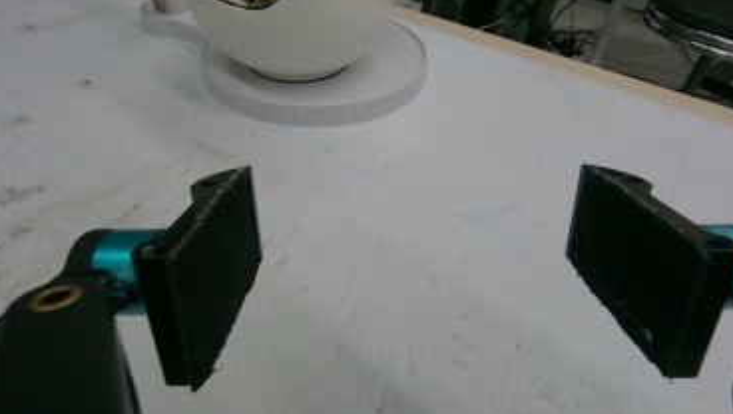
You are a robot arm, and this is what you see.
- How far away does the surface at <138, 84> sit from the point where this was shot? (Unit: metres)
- approx. 0.303 metres
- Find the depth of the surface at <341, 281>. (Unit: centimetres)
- approx. 19.4 centimetres
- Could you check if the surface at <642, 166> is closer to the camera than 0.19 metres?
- nope
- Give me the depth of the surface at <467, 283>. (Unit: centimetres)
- approx. 19.5 centimetres
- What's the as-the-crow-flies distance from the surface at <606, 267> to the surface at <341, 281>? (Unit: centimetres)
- approx. 11.9 centimetres
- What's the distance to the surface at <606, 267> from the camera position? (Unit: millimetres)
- approx. 97 millimetres
